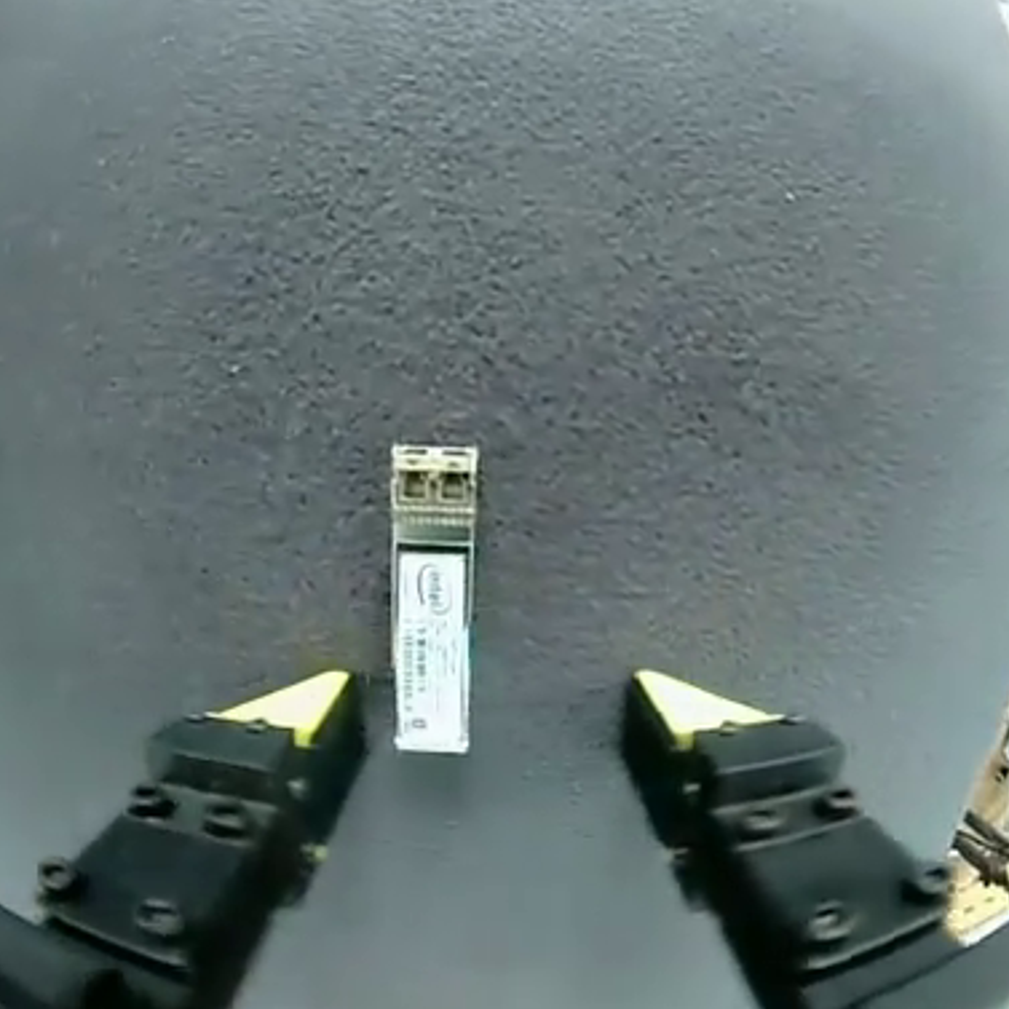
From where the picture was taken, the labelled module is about nine centimetres away.
